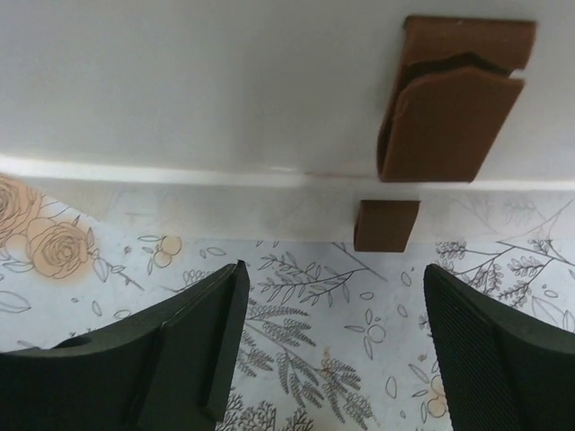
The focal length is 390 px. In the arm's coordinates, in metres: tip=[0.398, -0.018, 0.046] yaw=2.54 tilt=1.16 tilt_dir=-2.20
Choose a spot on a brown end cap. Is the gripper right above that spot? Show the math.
Brown end cap: at (385, 220)
Spot straight below the gripper: (328, 281)
Gap right in the image ≈ 0.016 m
Gap up in the image ≈ 0.012 m
Image right, in the arm's axes = (cos(yaw), sin(yaw)) = (cos(2.54), sin(2.54)) = (-0.824, 0.566)
Image up, in the arm's axes = (-sin(yaw), cos(yaw)) = (-0.566, -0.824)
Move = gap right × image right + gap up × image up = 0.016 × (-0.824, 0.566) + 0.012 × (-0.566, -0.824) = (-0.020, -0.001) m
Target = tip + move = (0.398, -0.018) + (-0.020, -0.001) = (0.378, -0.019) m
Distance to move = √((-0.020)² + (-0.001)²) = 0.02002 m
Lined up (within 0.02 m)? 0.02002 ≥ 0.02, so no
